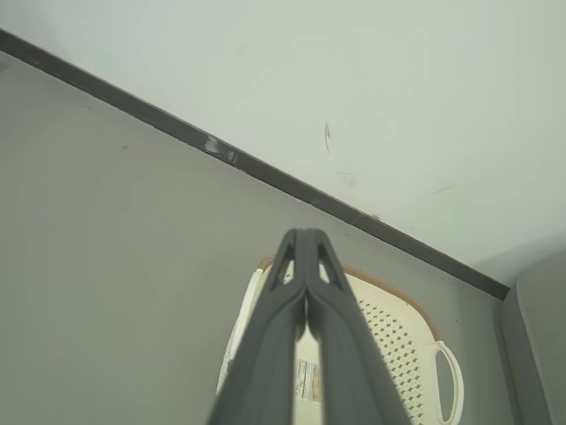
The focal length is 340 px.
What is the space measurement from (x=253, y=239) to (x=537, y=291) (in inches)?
22.12

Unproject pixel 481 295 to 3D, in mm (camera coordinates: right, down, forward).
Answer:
(485, 204, 816)

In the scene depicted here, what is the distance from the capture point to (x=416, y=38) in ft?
1.563

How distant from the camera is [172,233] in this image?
1.922 feet

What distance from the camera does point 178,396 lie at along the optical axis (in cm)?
45.2

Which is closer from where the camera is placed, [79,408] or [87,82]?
[79,408]

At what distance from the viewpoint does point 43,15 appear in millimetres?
608

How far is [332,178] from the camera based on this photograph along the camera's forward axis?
70.6 cm

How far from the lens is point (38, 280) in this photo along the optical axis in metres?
0.469

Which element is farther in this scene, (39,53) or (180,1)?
(39,53)

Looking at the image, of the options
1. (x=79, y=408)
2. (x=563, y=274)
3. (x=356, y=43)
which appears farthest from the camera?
(x=563, y=274)

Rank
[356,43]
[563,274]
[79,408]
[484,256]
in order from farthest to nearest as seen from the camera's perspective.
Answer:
[484,256] > [563,274] > [356,43] > [79,408]

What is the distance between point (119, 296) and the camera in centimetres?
49.7

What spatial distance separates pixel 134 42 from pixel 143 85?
0.268 ft

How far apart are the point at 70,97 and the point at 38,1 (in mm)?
168

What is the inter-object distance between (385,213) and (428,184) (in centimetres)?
11.9

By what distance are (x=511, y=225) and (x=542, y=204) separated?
7.4 cm

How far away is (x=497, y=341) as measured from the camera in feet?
2.433

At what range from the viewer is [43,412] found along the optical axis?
15.40 inches

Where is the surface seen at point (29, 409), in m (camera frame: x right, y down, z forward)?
(-0.272, 0.211, 0.389)

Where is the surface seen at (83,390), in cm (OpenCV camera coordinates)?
(-22.8, 20.4, 41.8)

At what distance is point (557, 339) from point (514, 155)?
0.328m

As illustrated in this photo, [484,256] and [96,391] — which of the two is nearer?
[96,391]
